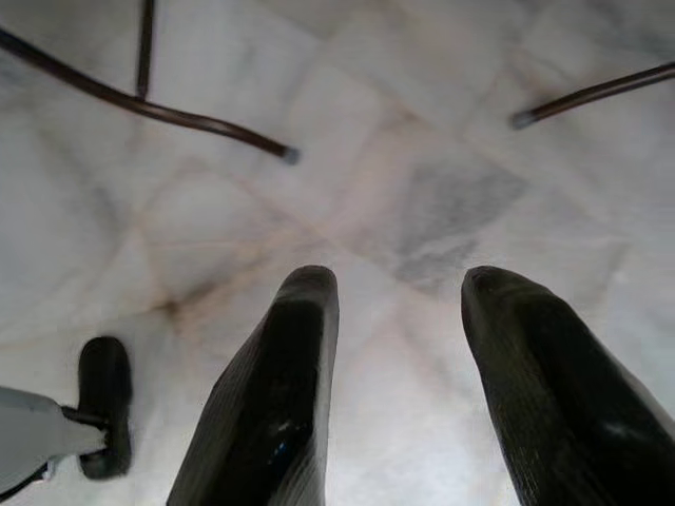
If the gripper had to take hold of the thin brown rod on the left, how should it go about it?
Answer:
Close the fingers across its thin shaft.
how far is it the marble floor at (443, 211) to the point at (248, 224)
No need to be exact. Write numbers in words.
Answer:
three hundred nine millimetres
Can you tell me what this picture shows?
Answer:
Two dark gripper fingers point out over a pale marble-patterned floor, with thin brown metal rods near the top and a grey and black object at the lower left.
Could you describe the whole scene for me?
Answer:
The camera looks down at a whitish floor with grey and tan marble-like veining, and two dark gripper fingers reach in from the bottom. Brown rods with greyish tips come in from the upper left and upper right, looking like the legs of a piece of furniture. At the lower left edge there is part of a light grey object with a rounded black piece attached.
